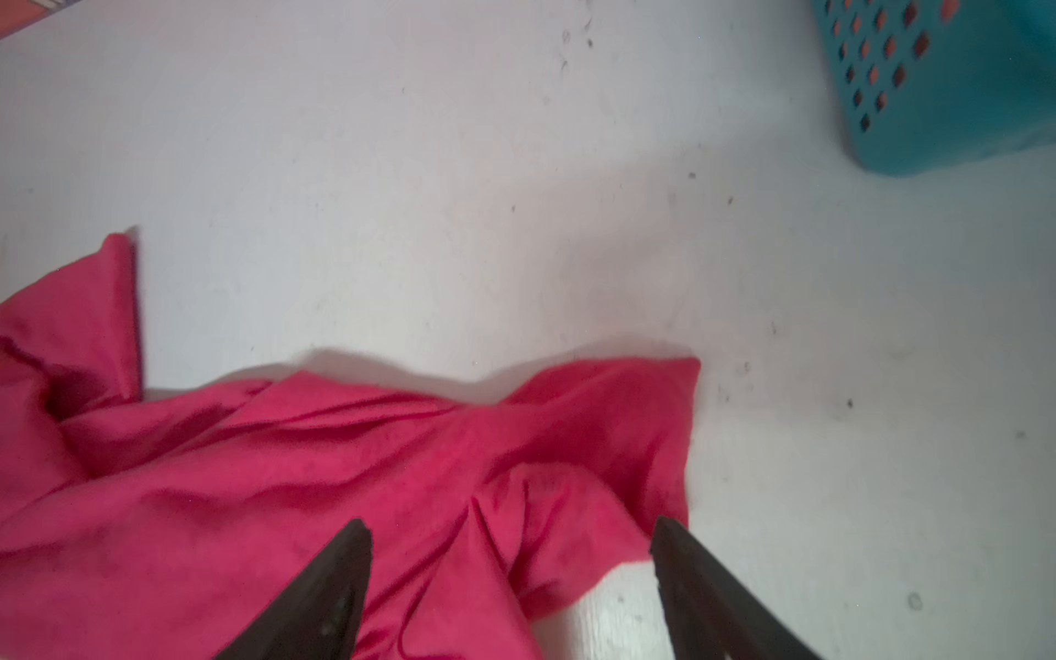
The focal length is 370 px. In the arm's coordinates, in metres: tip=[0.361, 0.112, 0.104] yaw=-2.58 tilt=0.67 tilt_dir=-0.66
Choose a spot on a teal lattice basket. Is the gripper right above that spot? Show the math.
Teal lattice basket: at (941, 86)
Where the gripper would land: (547, 478)
Gap right in the picture ≈ 0.129 m
Gap up in the picture ≈ 0.119 m
Picture right, in the arm's axes = (cos(yaw), sin(yaw)) = (cos(-2.58), sin(-2.58)) = (-0.846, -0.533)
Picture up, in the arm's axes = (-sin(yaw), cos(yaw)) = (0.533, -0.846)
Move = gap right × picture right + gap up × picture up = 0.129 × (-0.846, -0.533) + 0.119 × (0.533, -0.846) = (-0.046, -0.169) m
Goal = tip + move = (0.361, 0.112) + (-0.046, -0.169) = (0.315, -0.057) m
Distance to move = √((-0.046)² + (-0.169)²) = 0.175 m
Lined up (within 0.02 m)? 0.175 ≥ 0.02, so no
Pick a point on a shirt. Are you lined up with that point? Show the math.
Shirt: at (342, 468)
Where the gripper would land: (547, 478)
Gap right in the picture ≈ -0.112 m
Gap up in the picture ≈ -0.003 m
Picture right, in the arm's axes = (cos(yaw), sin(yaw)) = (cos(-2.58), sin(-2.58)) = (-0.846, -0.533)
Picture up, in the arm's axes = (-sin(yaw), cos(yaw)) = (0.533, -0.846)
Move = gap right × picture right + gap up × picture up = -0.112 × (-0.846, -0.533) + (-0.003) × (0.533, -0.846) = (0.093, 0.062) m
Goal = tip + move = (0.361, 0.112) + (0.093, 0.062) = (0.454, 0.174) m
Distance to move = √(0.093² + 0.062²) = 0.112 m
Lined up (within 0.02 m)? 0.112 ≥ 0.02, so no
